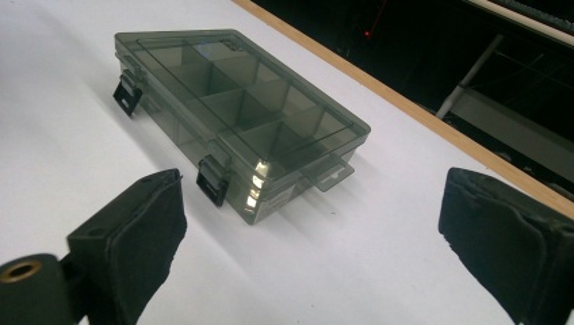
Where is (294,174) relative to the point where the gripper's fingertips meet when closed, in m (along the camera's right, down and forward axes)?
(-0.004, 0.001, 0.079)

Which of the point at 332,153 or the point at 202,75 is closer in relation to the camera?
the point at 332,153

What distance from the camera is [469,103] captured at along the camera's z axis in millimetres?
1480

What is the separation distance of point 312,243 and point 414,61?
1576mm

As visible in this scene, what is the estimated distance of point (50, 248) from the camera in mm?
163

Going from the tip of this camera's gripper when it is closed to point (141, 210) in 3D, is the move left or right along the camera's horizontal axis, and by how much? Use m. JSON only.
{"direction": "left", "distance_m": 0.043}

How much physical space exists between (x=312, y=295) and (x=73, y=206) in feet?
0.527

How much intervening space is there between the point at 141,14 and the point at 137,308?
1.454 ft

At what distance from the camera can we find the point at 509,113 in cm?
141.3

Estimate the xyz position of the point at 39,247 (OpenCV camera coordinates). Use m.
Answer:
(-0.137, 0.047, 0.163)

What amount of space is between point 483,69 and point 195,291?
1.687m

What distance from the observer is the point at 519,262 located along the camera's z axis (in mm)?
65

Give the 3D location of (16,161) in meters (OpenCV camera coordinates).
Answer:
(-0.180, 0.000, 0.195)

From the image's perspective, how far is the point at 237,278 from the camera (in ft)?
0.594

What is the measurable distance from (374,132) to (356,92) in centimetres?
8.7

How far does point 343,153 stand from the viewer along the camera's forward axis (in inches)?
9.53

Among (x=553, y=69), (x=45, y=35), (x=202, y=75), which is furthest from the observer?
(x=553, y=69)

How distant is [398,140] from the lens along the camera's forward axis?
0.353m

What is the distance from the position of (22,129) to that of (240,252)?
18.5cm

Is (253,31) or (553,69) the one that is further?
(553,69)

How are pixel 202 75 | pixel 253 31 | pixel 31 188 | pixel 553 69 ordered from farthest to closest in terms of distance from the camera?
pixel 553 69 > pixel 253 31 > pixel 202 75 > pixel 31 188

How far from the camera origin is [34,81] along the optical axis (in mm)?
252

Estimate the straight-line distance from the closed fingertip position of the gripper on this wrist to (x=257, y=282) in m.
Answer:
0.102

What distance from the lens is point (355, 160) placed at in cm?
30.0

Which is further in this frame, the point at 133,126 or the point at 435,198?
the point at 435,198

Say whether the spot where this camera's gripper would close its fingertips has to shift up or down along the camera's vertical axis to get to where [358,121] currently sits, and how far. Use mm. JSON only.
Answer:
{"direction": "up", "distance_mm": 44}

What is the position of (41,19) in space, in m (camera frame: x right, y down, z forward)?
(-0.271, -0.158, 0.323)
